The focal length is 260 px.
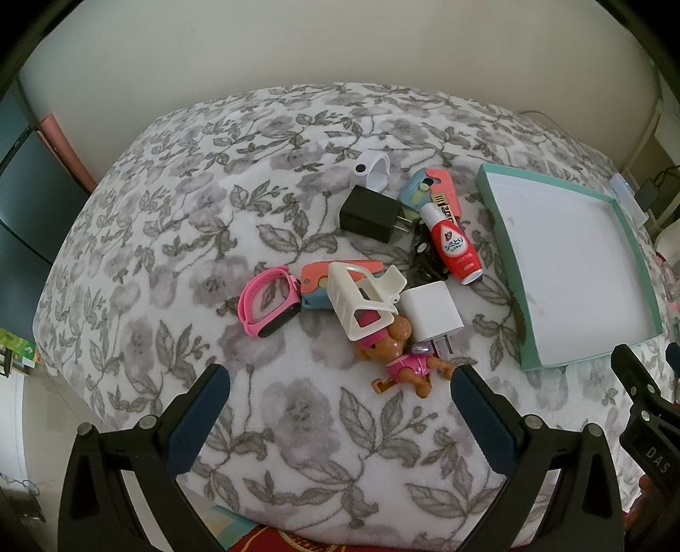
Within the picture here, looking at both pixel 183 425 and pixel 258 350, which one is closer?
pixel 183 425

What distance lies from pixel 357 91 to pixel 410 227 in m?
0.355

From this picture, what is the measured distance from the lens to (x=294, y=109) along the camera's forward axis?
38.2 centimetres

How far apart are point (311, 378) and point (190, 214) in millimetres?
262

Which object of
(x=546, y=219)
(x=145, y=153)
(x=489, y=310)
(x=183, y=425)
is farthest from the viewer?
(x=145, y=153)

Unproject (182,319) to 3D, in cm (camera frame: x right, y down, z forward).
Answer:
(-16.1, 2.9, 23.3)

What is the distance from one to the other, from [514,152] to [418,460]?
0.419m

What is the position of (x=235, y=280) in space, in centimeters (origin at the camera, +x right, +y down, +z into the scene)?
(-10.3, -1.1, 24.5)

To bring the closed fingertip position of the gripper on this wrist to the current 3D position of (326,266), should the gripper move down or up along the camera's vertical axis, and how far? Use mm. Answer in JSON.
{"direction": "up", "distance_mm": 56}

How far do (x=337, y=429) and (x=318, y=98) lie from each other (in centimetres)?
51.8

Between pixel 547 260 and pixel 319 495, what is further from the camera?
pixel 547 260

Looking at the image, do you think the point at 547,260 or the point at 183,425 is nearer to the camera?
the point at 183,425

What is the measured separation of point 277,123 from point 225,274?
0.952 ft

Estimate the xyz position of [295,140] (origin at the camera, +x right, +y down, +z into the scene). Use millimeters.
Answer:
(-64, -223, 334)

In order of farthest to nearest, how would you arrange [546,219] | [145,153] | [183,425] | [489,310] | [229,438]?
1. [145,153]
2. [546,219]
3. [489,310]
4. [229,438]
5. [183,425]

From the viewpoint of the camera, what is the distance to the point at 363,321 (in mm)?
173

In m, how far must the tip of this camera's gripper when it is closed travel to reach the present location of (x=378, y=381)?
0.070

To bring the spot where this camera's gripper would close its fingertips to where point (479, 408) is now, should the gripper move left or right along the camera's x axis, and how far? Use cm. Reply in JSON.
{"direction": "right", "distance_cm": 5.2}

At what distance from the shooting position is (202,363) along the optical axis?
21.4cm

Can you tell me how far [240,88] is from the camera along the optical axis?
46.5 centimetres

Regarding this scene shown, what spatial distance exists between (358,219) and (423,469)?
0.728ft

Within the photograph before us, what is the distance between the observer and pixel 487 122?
332 millimetres

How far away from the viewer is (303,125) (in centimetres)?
35.1

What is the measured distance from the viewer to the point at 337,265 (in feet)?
0.615

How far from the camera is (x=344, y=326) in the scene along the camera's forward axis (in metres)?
0.173

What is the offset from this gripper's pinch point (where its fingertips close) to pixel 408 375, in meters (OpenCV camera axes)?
(0.049, 0.024, 0.042)

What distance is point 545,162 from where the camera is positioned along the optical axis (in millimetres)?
280
